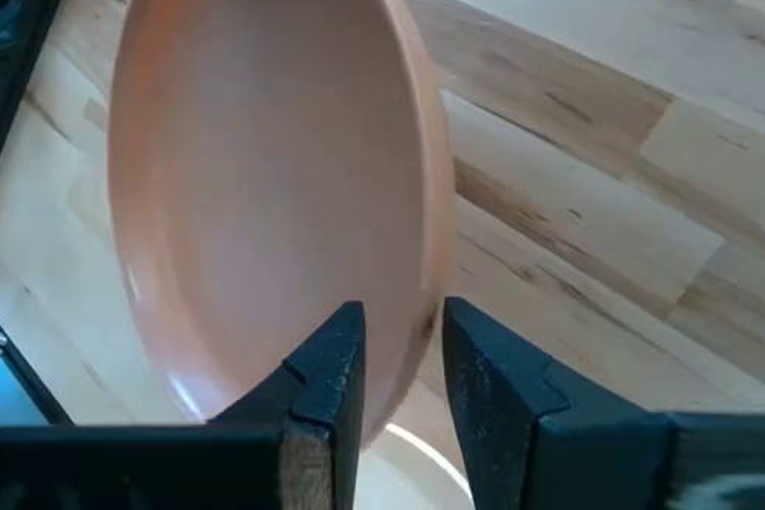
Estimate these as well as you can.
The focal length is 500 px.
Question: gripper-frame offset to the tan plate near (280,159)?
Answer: To get to the tan plate near (280,159): 3.7 centimeters left, 2.0 centimeters up and 7.7 centimeters forward.

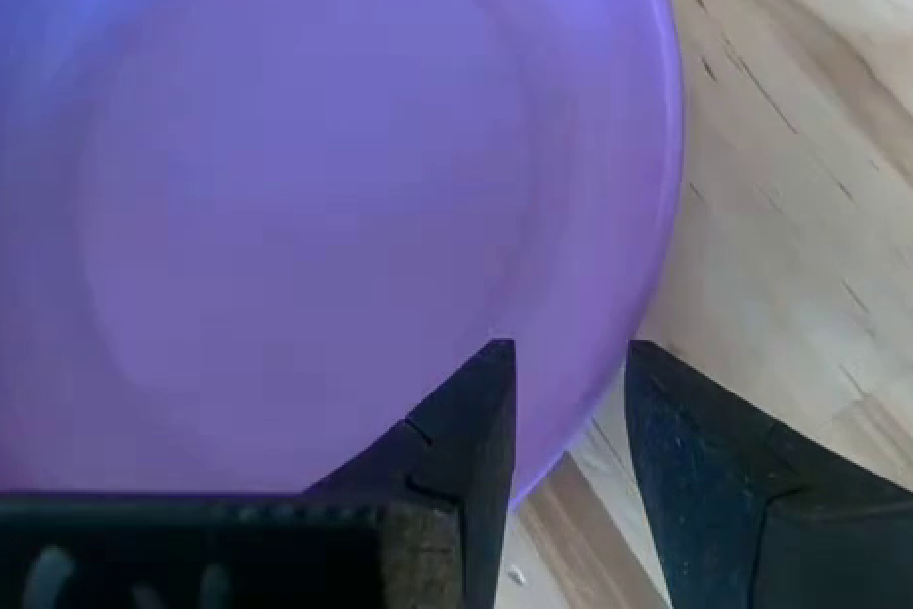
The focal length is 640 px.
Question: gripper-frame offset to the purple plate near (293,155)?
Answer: To get to the purple plate: 6.8 centimeters left, 2.5 centimeters up and 6.6 centimeters forward.

